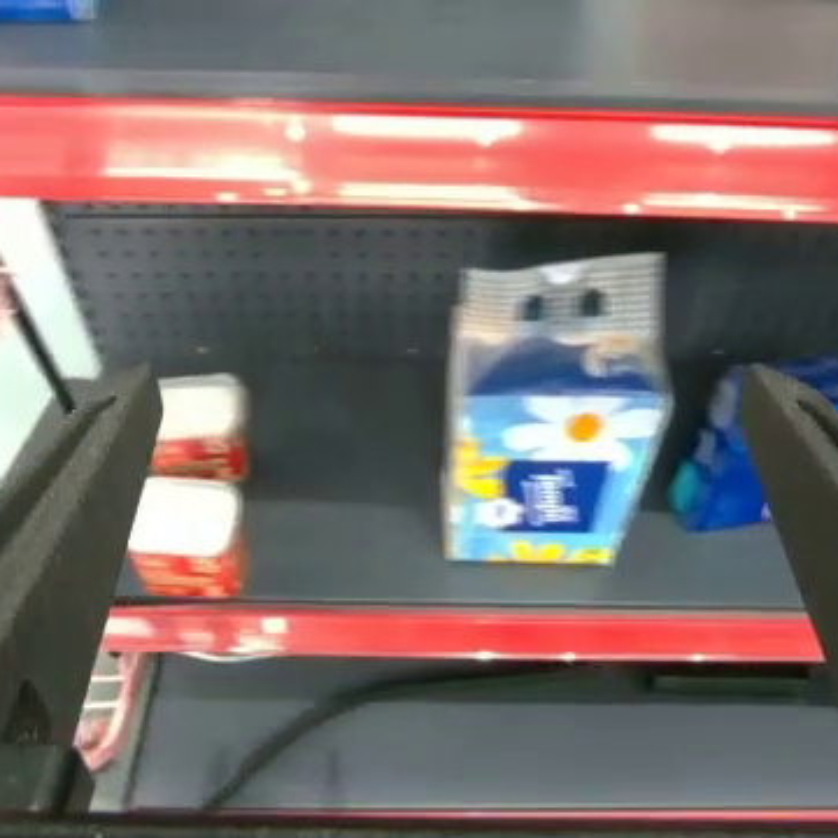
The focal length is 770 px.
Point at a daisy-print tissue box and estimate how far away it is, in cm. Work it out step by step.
Location: (557, 399)
Opposite edges: (449, 405), (666, 411)
Apparent size = √((666 − 449)² + (411 − 405)²) = 217 px
Physical size ≈ 14.7 cm
Depth = focal length × physical size ÷ apparent size = 770 × 14.7 ÷ 217 = 52.2 cm
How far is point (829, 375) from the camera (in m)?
0.603
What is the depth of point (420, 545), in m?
0.682
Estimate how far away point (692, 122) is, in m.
0.312
